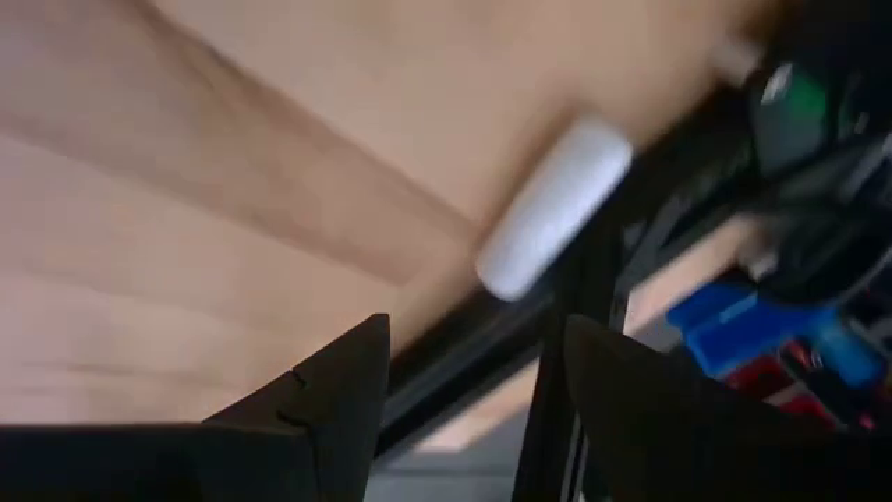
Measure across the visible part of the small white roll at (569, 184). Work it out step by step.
Physical span ≈ 7.8 cm
Endpoints: (489, 289), (614, 128)
Span in pixels = √((614 - 489)² + (289 - 128)²) = 204 px
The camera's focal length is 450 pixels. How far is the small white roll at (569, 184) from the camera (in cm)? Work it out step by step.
Distance = focal length × physical span / span in pixels = 450 × 7.8 / 204 = 17.2 cm
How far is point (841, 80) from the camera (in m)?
0.167
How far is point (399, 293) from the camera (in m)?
0.202
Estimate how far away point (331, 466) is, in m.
0.064
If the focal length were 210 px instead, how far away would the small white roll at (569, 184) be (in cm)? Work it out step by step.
Distance = focal length × physical span / span in pixels = 210 × 7.8 / 204 = 8.0 cm
